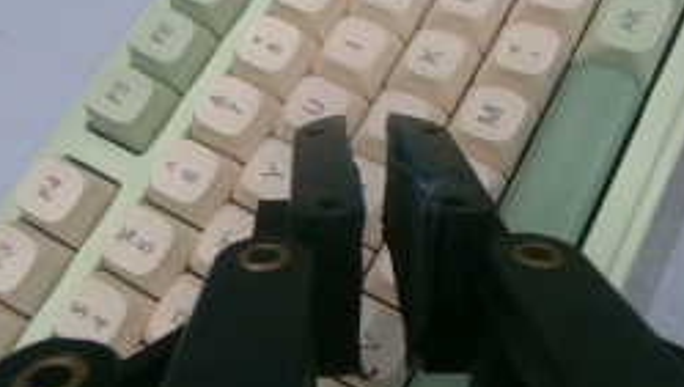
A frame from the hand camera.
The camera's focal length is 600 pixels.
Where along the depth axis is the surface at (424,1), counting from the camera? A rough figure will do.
6 inches
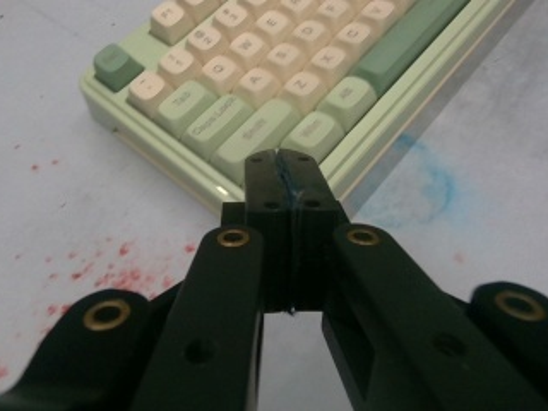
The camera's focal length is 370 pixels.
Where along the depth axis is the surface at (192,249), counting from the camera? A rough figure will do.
7 inches
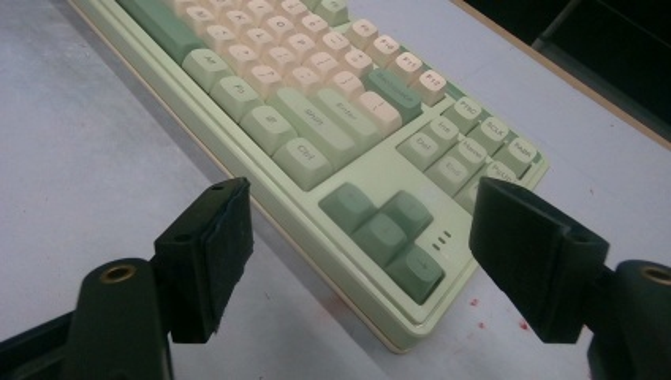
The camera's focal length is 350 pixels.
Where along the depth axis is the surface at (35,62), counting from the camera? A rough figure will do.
7 inches
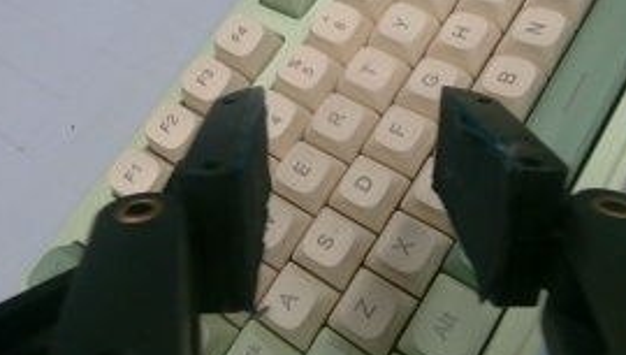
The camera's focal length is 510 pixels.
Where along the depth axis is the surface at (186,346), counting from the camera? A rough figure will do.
2 inches
